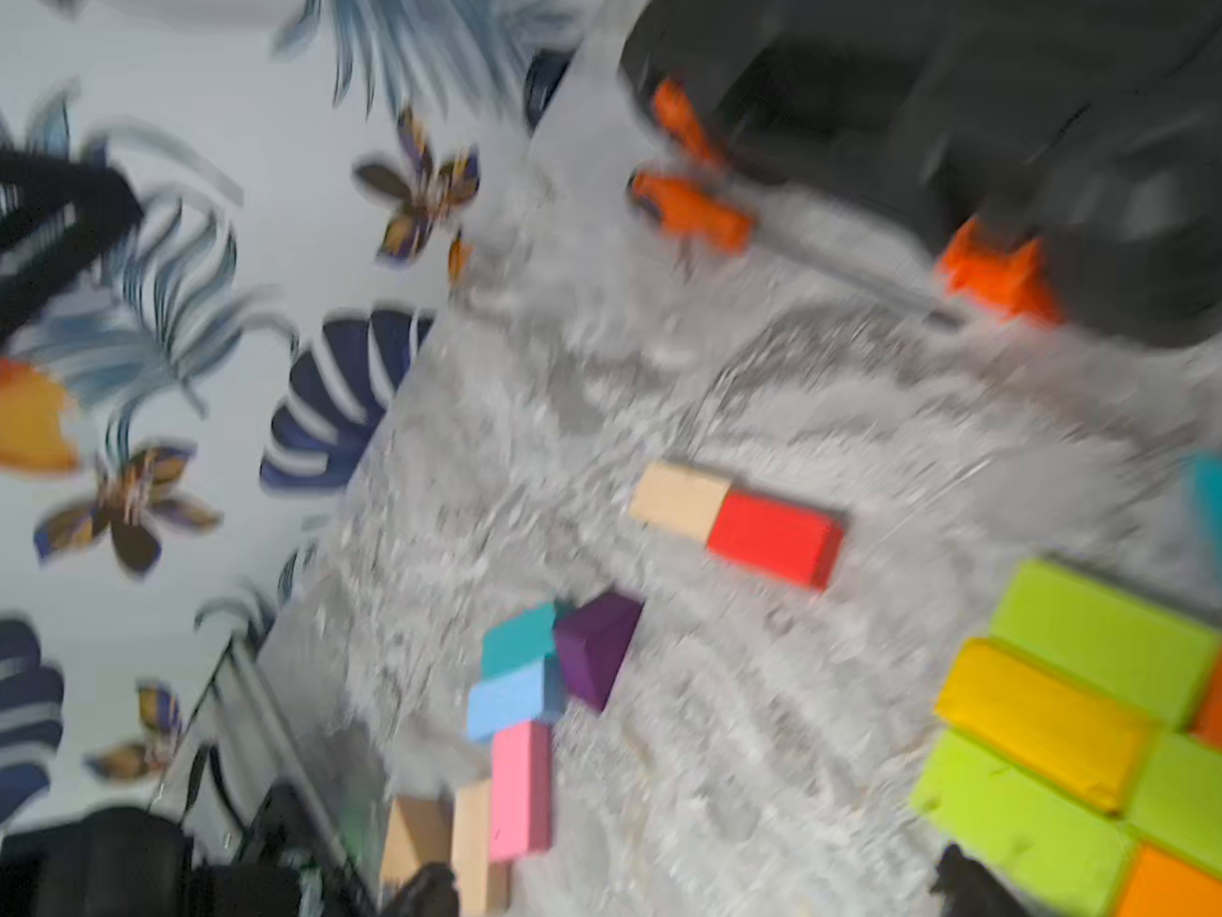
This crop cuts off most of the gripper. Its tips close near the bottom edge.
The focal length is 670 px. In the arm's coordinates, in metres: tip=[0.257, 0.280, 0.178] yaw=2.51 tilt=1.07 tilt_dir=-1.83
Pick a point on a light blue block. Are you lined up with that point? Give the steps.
Light blue block: at (524, 697)
Going straight down, the gripper lands at: (989, 904)
Gap right in the picture ≈ -0.217 m
Gap up in the picture ≈ 0.089 m
Picture right, in the arm's axes = (cos(yaw), sin(yaw)) = (cos(2.51), sin(2.51)) = (-0.807, 0.590)
Picture up, in the arm's axes = (-sin(yaw), cos(yaw)) = (-0.590, -0.807)
Move = gap right · picture right + gap up · picture up = -0.217 · (-0.807, 0.590) + 0.089 · (-0.590, -0.807) = (0.123, -0.200) m
Target = tip + move = (0.257, 0.280) + (0.123, -0.200) = (0.380, 0.080) m
Distance to move = √(0.123² + (-0.200)²) = 0.235 m
Lined up (within 0.02 m)? 0.235 ≥ 0.02, so no
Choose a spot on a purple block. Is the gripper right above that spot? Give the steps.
Purple block: at (597, 630)
Going straight down, the gripper lands at: (989, 904)
Gap right in the picture ≈ -0.162 m
Gap up in the picture ≈ 0.112 m
Picture right, in the arm's axes = (cos(yaw), sin(yaw)) = (cos(2.51), sin(2.51)) = (-0.807, 0.590)
Picture up, in the arm's axes = (-sin(yaw), cos(yaw)) = (-0.590, -0.807)
Move = gap right · picture right + gap up · picture up = -0.162 · (-0.807, 0.590) + 0.112 · (-0.590, -0.807) = (0.065, -0.186) m
Target = tip + move = (0.257, 0.280) + (0.065, -0.186) = (0.322, 0.094) m
Distance to move = √(0.065² + (-0.186)²) = 0.197 m
Lined up (within 0.02 m)? 0.197 ≥ 0.02, so no
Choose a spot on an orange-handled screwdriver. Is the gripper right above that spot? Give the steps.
Orange-handled screwdriver: at (690, 215)
Going straight down, the gripper lands at: (989, 904)
Gap right in the picture ≈ -0.105 m
Gap up in the picture ≈ 0.345 m
Picture right, in the arm's axes = (cos(yaw), sin(yaw)) = (cos(2.51), sin(2.51)) = (-0.807, 0.590)
Picture up, in the arm's axes = (-sin(yaw), cos(yaw)) = (-0.590, -0.807)
Move = gap right · picture right + gap up · picture up = -0.105 · (-0.807, 0.590) + 0.345 · (-0.590, -0.807) = (-0.119, -0.340) m
Target = tip + move = (0.257, 0.280) + (-0.119, -0.340) = (0.138, -0.060) m
Distance to move = √((-0.119)² + (-0.340)²) = 0.360 m
Lined up (within 0.02 m)? 0.360 ≥ 0.02, so no
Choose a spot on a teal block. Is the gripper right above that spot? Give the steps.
Teal block: at (517, 639)
Going straight down, the gripper lands at: (989, 904)
Gap right in the picture ≈ -0.229 m
Gap up in the picture ≈ 0.121 m
Picture right, in the arm's axes = (cos(yaw), sin(yaw)) = (cos(2.51), sin(2.51)) = (-0.807, 0.590)
Picture up, in the arm's axes = (-sin(yaw), cos(yaw)) = (-0.590, -0.807)
Move = gap right · picture right + gap up · picture up = -0.229 · (-0.807, 0.590) + 0.121 · (-0.590, -0.807) = (0.113, -0.233) m
Target = tip + move = (0.257, 0.280) + (0.113, -0.233) = (0.370, 0.047) m
Distance to move = √(0.113² + (-0.233)²) = 0.259 m
Lined up (within 0.02 m)? 0.259 ≥ 0.02, so no
